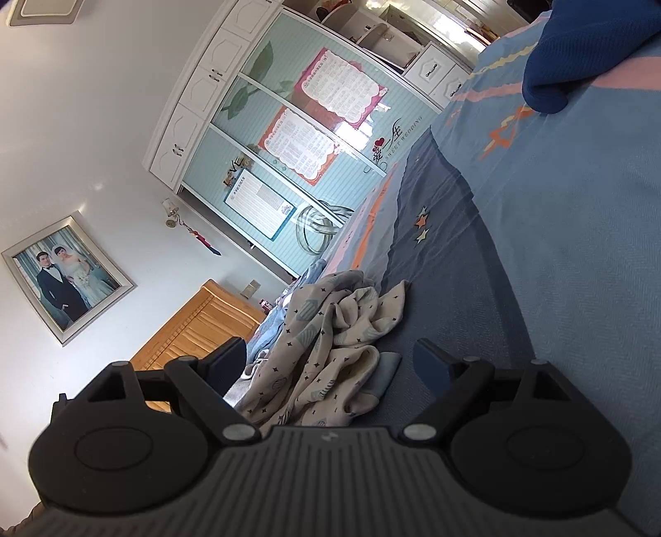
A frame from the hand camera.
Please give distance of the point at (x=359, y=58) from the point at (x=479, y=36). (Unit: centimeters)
approx 271.7cm

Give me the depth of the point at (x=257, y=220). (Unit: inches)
111.7in.

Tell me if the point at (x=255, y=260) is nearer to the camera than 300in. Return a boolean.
true

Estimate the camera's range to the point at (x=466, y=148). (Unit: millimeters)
About 438mm.

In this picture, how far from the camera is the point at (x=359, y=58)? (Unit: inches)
About 78.2in from the camera.

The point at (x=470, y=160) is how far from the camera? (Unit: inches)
I'd estimate 15.0in.

